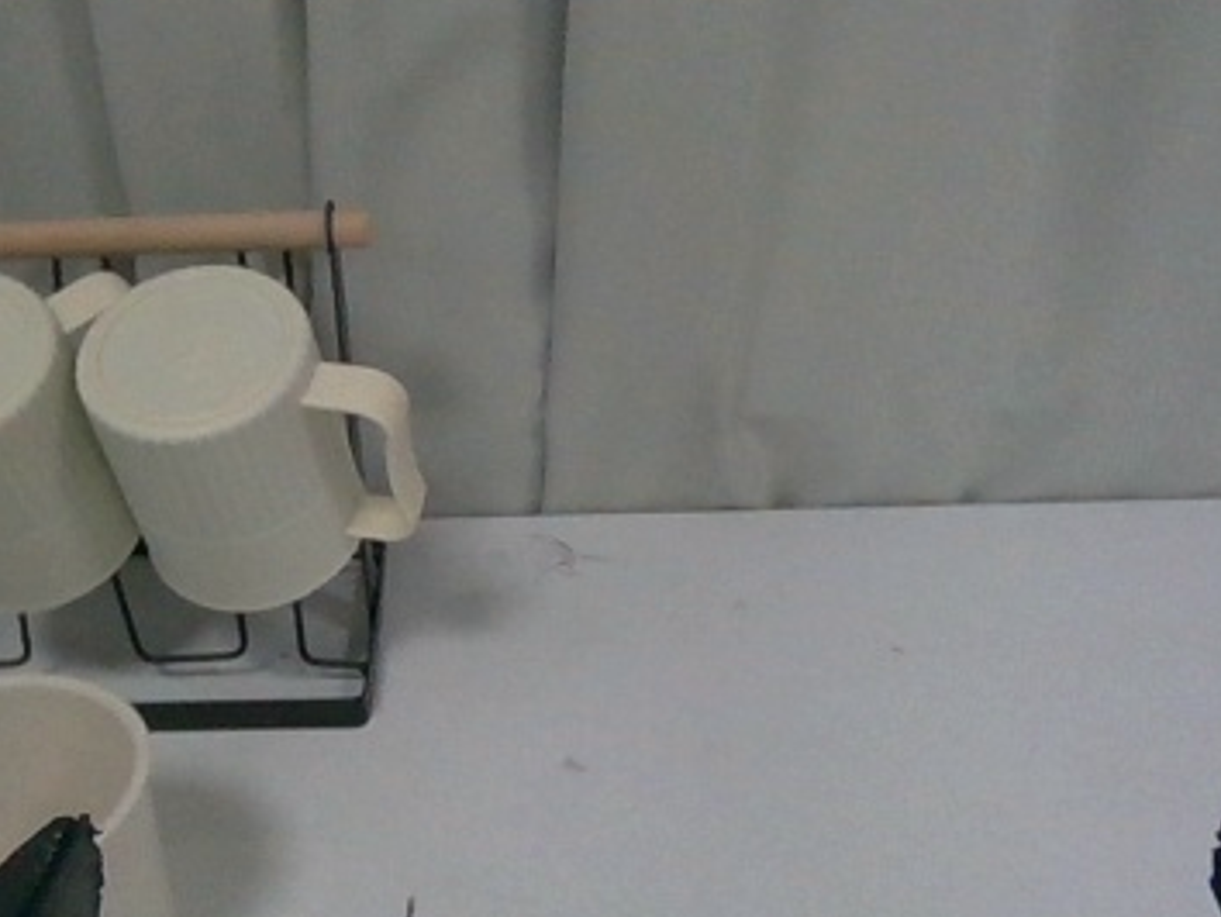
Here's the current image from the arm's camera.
Q1. Quick check: width of the cup @ [219, 405]?
A1. Roughly 0.087 meters.

Q2. The cup @ [219, 405] is how far from the camera?
A2. It's about 0.419 meters away.

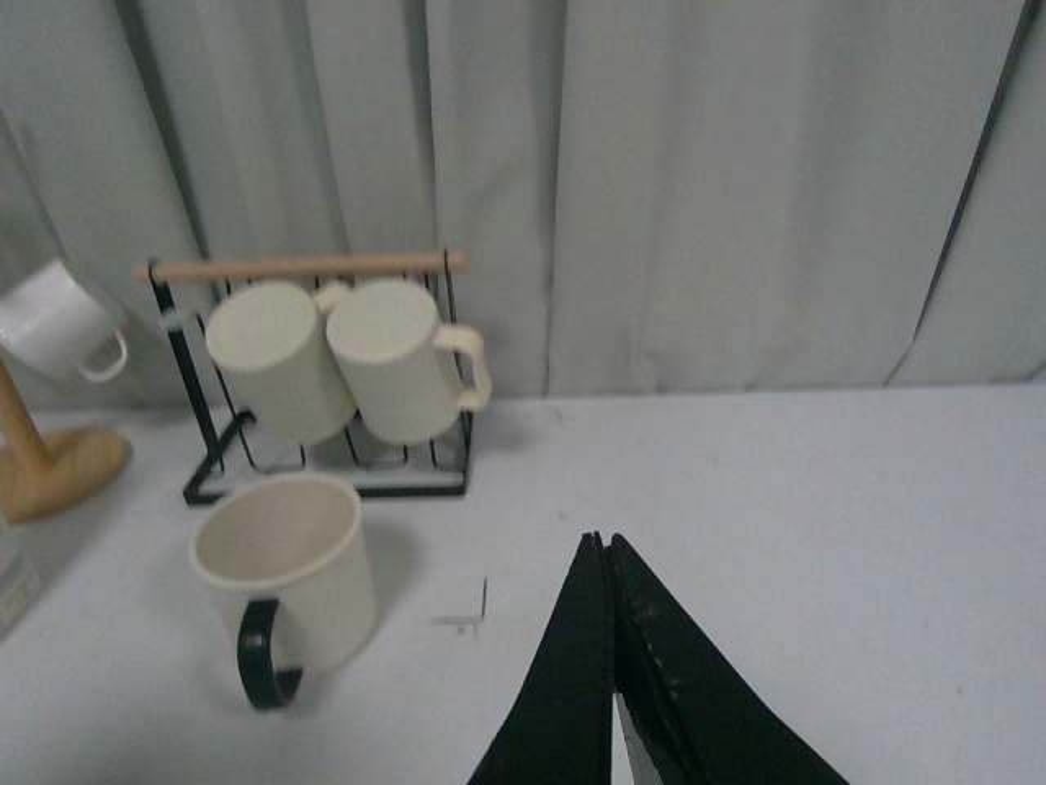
Q3. The small white mug @ [56, 326] is how far from the camera?
A3. It's about 0.481 meters away.

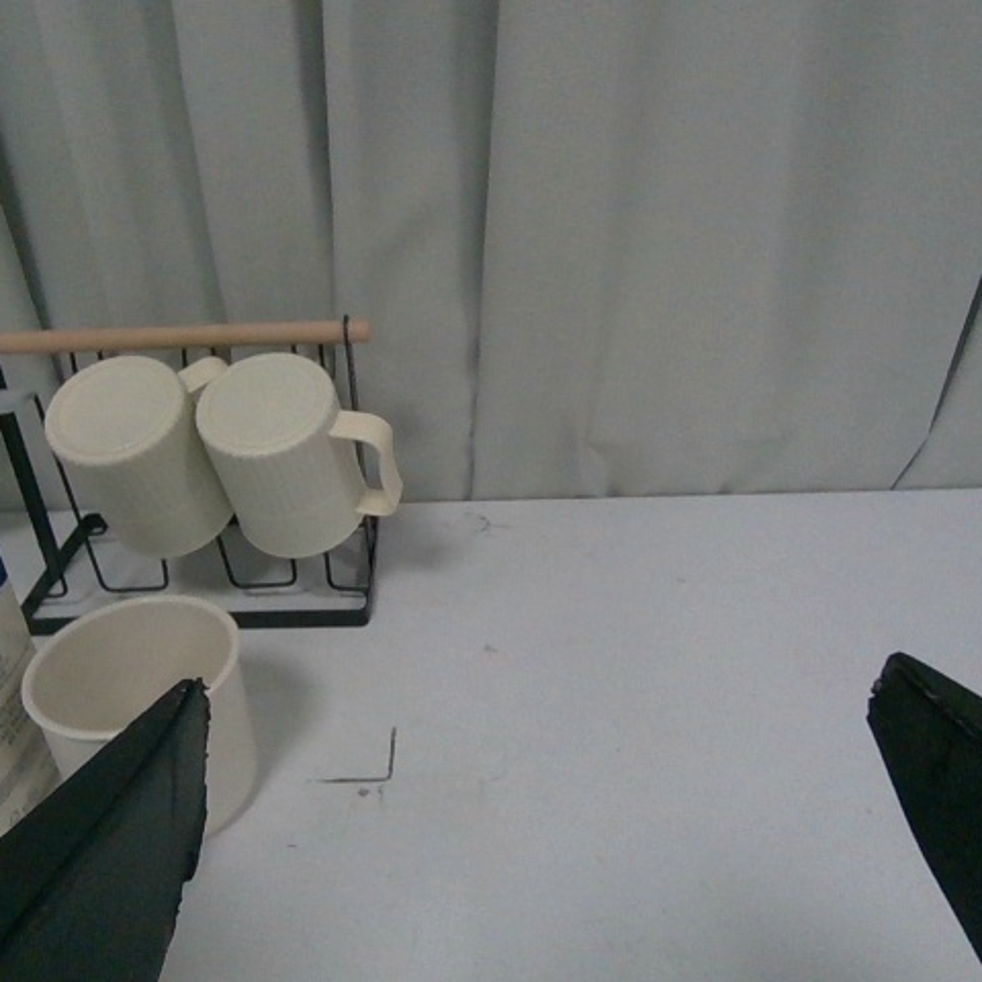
Q4. The cup @ [279, 434] is how far from the camera?
A4. It's about 0.421 meters away.

